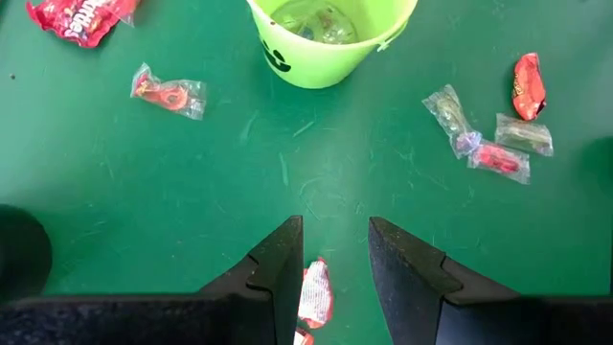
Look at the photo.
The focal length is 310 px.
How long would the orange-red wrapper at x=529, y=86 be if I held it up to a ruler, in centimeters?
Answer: Approximately 8.0 cm.
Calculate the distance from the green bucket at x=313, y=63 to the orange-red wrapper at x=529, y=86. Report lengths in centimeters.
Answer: That's roughly 27.3 cm.
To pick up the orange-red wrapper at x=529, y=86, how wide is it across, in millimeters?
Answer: Something like 33 mm.
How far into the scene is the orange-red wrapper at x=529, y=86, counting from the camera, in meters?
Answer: It's about 0.359 m away.
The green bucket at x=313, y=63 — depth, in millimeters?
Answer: I'd say 259 mm.
